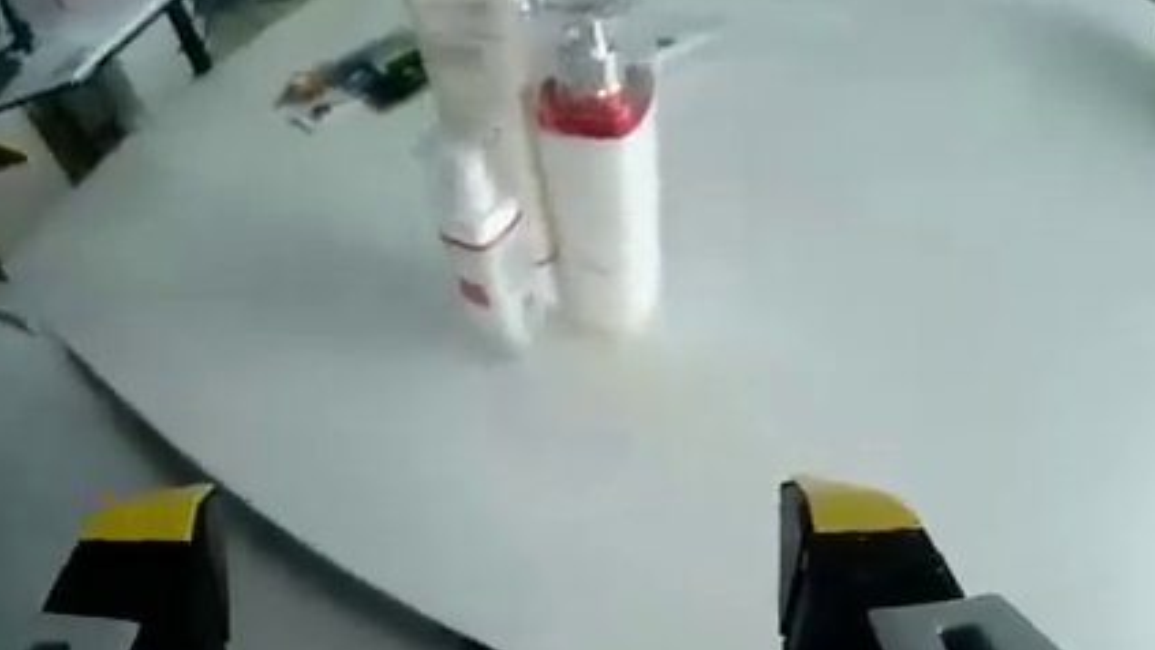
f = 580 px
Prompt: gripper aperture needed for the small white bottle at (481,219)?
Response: Maybe 35 mm.

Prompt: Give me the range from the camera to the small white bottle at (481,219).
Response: Estimated at 221 mm.

